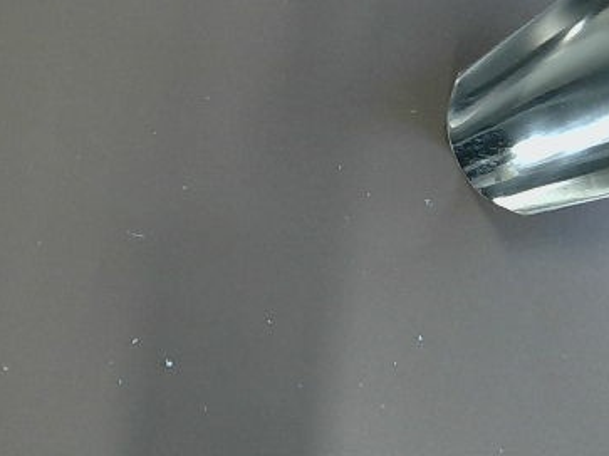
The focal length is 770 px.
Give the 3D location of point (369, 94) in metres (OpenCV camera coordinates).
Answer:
(0.031, -0.064, 0.368)

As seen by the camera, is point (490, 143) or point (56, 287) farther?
point (56, 287)

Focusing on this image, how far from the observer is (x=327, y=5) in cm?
36.9

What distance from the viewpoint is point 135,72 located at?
1.239 ft

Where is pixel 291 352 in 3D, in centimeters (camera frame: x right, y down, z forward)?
(-0.6, 5.9, 37.2)

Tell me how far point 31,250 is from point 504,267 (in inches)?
8.98

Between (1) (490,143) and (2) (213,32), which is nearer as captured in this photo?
(1) (490,143)

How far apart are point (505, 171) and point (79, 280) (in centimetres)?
20.9

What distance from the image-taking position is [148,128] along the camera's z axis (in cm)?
37.7

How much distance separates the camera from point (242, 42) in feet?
1.224

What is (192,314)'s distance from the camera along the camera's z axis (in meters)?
0.376

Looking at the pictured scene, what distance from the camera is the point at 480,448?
36.4 centimetres

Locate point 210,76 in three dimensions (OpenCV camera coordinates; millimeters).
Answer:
(-46, -74, 374)

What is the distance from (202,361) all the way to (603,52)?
231 mm

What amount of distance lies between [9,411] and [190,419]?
0.292 ft

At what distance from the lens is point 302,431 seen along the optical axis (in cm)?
37.2

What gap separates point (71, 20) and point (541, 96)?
9.03 inches

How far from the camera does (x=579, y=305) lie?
0.360 m

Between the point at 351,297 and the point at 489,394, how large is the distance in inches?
3.05

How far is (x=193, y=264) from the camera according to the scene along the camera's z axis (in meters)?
0.376

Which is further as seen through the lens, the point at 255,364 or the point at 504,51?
the point at 255,364
